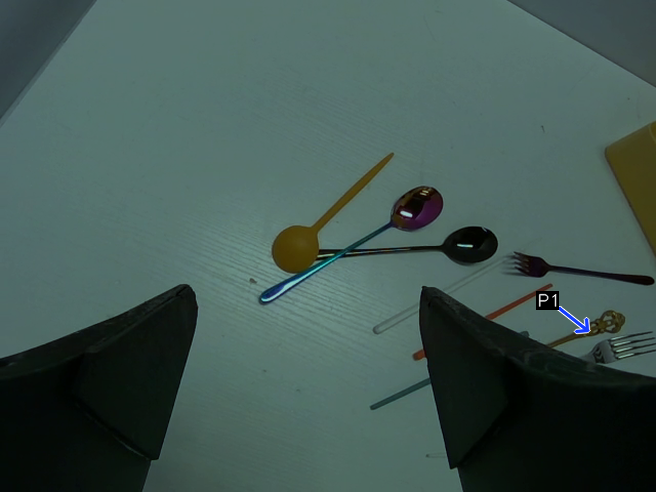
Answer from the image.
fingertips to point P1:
16.9 in
